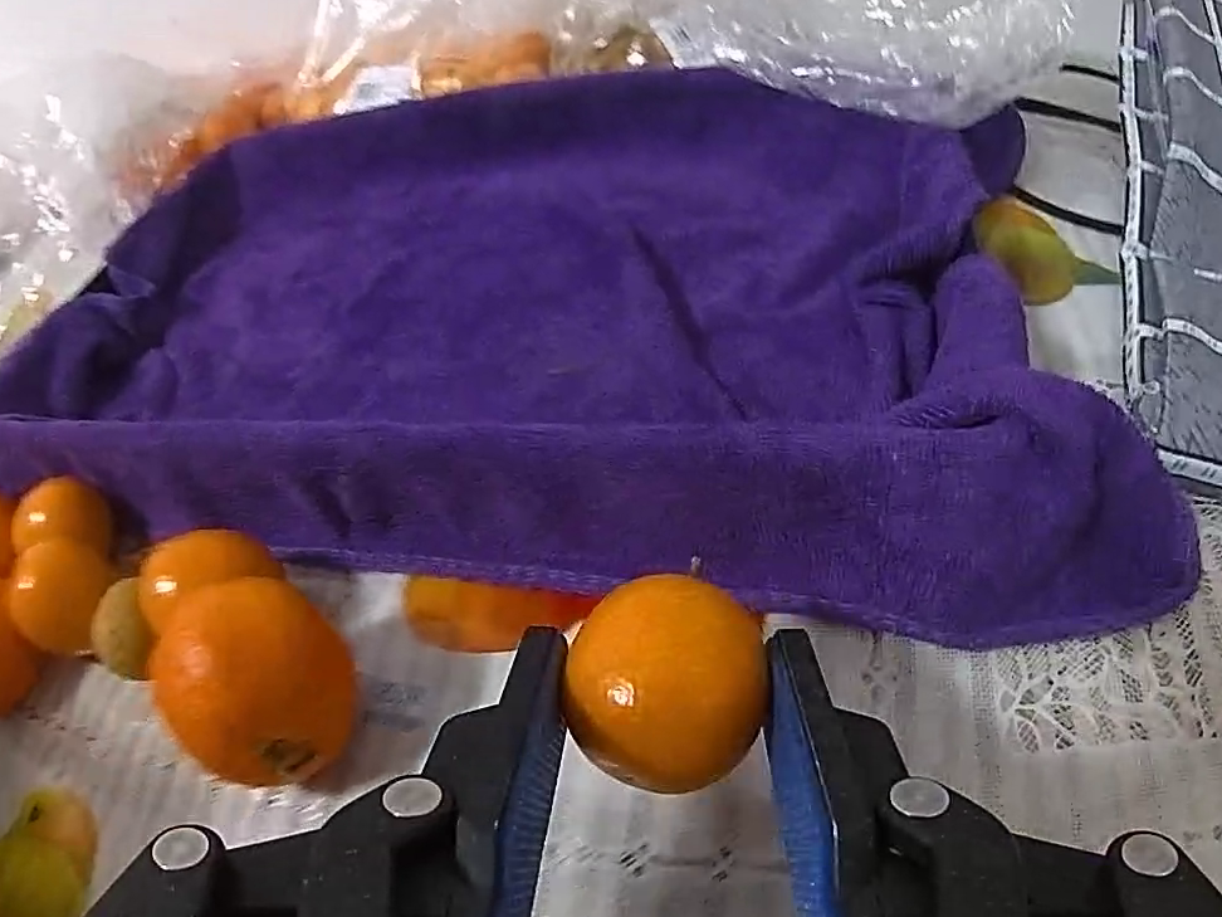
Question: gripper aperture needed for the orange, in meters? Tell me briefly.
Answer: Looks like 0.029 m.

